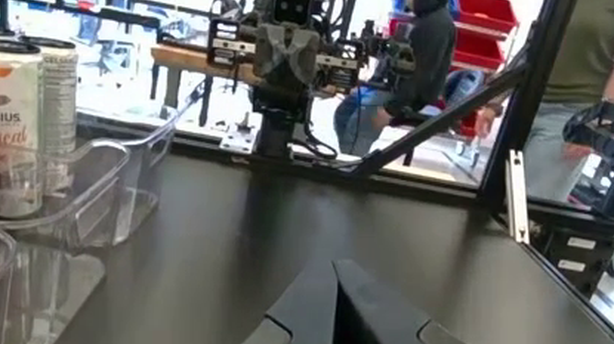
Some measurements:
[request] Estimate how far from the lens the point at (x=49, y=324) is. (in cm) Number only.
[reply] 29.5
[request] I'd like the distance from the camera to the point at (x=130, y=234). (in cm) Number only.
[reply] 41.5
[request] What's the depth of the point at (x=76, y=270) in this frame (cm)? Number only.
[reply] 34.9
[request] Length of the straight line joining the point at (x=130, y=234) and the point at (x=49, y=324) (cm)? Number only.
[reply] 12.8
[request] Which one's further back, the point at (x=255, y=256) or the point at (x=385, y=304)?
[reply] point at (x=255, y=256)
[request] Camera-wise, the point at (x=156, y=248) or the point at (x=404, y=325), which is closer?
[reply] point at (x=404, y=325)
